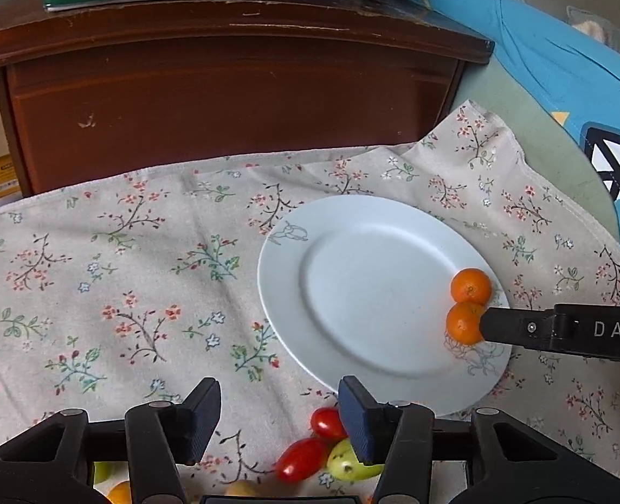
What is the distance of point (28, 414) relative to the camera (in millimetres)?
183

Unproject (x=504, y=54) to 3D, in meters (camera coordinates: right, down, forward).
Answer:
(0.210, -0.215, 0.362)

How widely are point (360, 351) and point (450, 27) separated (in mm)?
325

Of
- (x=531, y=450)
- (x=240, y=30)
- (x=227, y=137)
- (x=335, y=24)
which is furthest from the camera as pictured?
(x=227, y=137)

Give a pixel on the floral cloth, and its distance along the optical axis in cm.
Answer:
(91, 294), 25.4 cm

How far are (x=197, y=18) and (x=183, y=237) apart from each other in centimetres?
16.9

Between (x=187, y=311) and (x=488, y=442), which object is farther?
(x=187, y=311)

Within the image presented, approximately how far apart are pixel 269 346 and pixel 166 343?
67 mm

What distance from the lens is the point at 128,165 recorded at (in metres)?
0.328

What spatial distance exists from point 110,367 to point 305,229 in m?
0.179

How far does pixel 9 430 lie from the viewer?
17.2 centimetres

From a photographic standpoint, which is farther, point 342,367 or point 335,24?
point 335,24

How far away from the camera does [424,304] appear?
0.994 feet

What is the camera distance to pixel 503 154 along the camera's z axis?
1.251 ft

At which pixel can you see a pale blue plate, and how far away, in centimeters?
[281,284], 27.7 centimeters

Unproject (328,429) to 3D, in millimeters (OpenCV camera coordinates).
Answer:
(11, 98, 210)

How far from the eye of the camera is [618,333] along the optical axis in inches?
4.77

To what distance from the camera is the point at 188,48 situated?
10.81 inches

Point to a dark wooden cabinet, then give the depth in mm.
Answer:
[226,94], 322 mm

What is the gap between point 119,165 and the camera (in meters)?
0.324

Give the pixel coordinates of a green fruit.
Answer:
(348, 461)

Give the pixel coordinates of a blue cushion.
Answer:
(606, 94)
